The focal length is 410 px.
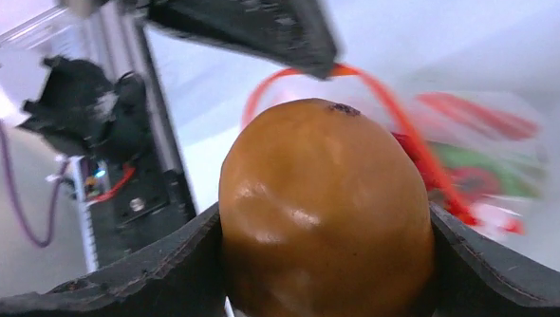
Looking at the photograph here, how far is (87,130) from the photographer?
431mm

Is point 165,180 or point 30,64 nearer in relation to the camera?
point 30,64

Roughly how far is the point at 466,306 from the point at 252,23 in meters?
0.131

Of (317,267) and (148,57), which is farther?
(148,57)

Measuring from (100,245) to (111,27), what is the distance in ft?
1.088

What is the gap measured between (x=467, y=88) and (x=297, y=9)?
0.334 meters

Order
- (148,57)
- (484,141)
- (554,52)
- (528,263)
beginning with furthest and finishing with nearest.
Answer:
1. (148,57)
2. (554,52)
3. (484,141)
4. (528,263)

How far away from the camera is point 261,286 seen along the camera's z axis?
0.097m

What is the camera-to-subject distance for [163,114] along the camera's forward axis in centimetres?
55.0

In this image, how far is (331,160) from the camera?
3.63 inches

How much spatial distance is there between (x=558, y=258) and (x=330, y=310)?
0.355 m

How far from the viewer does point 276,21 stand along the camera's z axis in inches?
6.52

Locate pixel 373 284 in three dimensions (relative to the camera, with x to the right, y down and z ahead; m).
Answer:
(0.021, 0.028, 0.090)

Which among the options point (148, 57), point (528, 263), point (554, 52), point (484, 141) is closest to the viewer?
point (528, 263)

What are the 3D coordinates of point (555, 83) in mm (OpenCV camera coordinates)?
(291, -79, 398)

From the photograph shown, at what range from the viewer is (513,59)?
423 millimetres

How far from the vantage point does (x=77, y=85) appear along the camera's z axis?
0.428 metres

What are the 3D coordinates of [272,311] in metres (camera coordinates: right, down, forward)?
(-0.001, 0.036, 0.096)

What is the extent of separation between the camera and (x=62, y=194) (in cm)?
55.4

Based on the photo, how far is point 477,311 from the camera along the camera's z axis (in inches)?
3.23

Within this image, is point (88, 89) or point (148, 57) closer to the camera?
point (88, 89)

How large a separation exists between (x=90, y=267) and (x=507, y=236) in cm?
45.6

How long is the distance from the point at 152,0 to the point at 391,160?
119 millimetres
